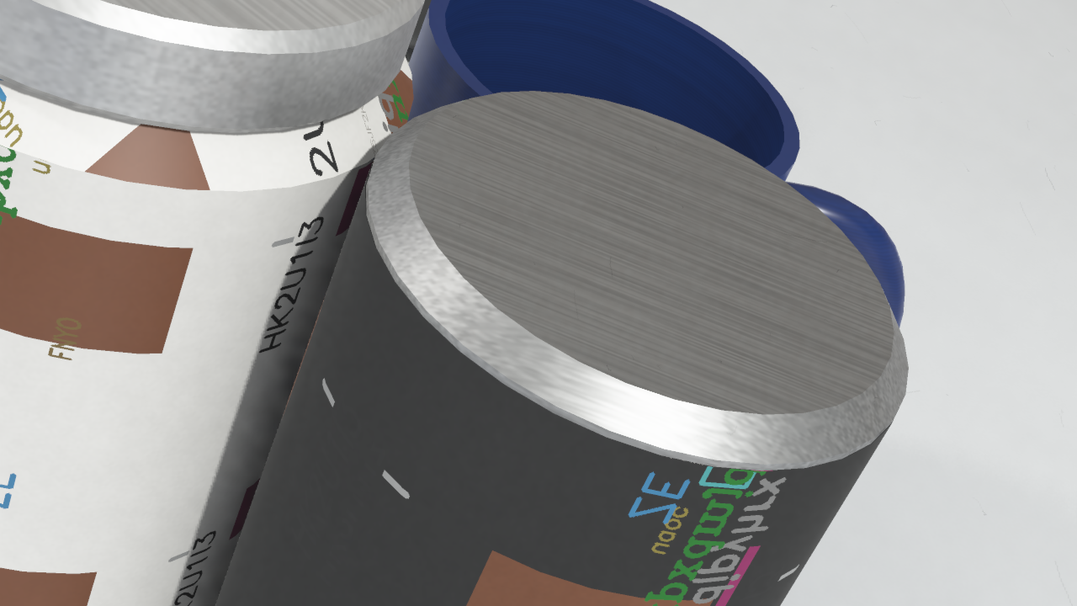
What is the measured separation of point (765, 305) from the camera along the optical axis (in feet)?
0.726

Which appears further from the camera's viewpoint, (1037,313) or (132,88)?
(1037,313)

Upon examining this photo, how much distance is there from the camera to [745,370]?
8.18 inches

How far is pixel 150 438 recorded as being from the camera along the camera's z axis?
0.241 meters

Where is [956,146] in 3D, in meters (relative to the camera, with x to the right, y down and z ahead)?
(0.132, -0.049, 0.558)

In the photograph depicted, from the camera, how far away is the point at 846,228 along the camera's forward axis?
32.4 cm

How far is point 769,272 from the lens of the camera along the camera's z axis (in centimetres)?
22.8

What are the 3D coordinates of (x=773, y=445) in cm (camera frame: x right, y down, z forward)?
(2.7, 1.6, 20.2)

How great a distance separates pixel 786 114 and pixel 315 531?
0.447ft

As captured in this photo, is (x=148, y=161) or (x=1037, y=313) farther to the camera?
(x=1037, y=313)

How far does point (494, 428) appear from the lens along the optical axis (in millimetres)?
201

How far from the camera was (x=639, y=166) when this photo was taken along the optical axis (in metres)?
0.238

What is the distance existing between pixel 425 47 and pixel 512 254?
0.099 m

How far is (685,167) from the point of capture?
243mm

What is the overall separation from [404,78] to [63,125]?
2.24 inches

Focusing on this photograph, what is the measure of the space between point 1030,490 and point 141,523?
0.238 metres

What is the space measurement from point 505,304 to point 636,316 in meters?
0.017

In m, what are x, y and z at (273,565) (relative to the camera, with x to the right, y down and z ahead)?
(-0.035, 0.035, 0.236)

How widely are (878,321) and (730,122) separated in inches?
4.46

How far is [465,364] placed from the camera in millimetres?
200
